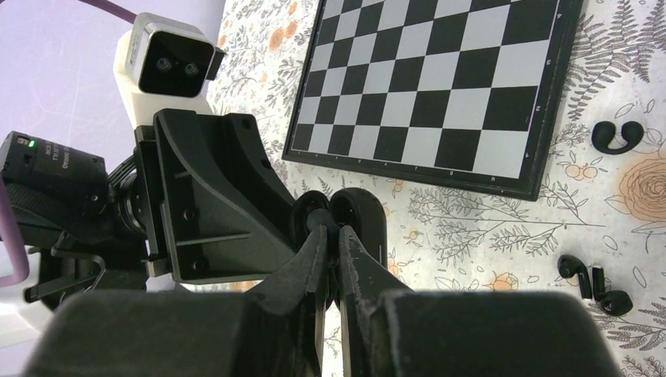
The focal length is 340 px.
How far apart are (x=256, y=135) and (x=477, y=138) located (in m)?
0.18

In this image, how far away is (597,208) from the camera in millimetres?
232

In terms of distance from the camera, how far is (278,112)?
0.53m

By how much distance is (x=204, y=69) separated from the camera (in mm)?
226

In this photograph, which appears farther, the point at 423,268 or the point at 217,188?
the point at 423,268

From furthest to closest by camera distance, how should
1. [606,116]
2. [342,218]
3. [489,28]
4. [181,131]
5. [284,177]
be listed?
1. [284,177]
2. [489,28]
3. [606,116]
4. [181,131]
5. [342,218]

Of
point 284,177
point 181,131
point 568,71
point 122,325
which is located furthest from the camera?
point 284,177

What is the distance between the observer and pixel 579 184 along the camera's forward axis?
0.794 ft

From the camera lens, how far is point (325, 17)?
45.5 centimetres

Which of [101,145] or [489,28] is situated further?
[101,145]

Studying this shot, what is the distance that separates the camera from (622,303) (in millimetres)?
208

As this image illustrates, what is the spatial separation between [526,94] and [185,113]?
0.24 metres

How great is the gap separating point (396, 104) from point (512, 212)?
149mm

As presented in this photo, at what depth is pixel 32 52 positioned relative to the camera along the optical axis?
1.908 feet

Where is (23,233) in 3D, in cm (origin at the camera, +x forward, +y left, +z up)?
(22.6, 20.5, -3.0)

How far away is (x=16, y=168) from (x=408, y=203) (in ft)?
0.98

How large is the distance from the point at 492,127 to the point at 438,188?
7.4 cm

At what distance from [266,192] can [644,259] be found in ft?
0.79

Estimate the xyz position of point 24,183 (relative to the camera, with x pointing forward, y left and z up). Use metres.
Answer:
(0.205, 0.185, 0.003)

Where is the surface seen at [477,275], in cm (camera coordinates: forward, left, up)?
(28.1, -12.0, -7.2)

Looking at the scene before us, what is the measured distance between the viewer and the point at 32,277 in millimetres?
256

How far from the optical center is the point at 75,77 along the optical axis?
62.4cm
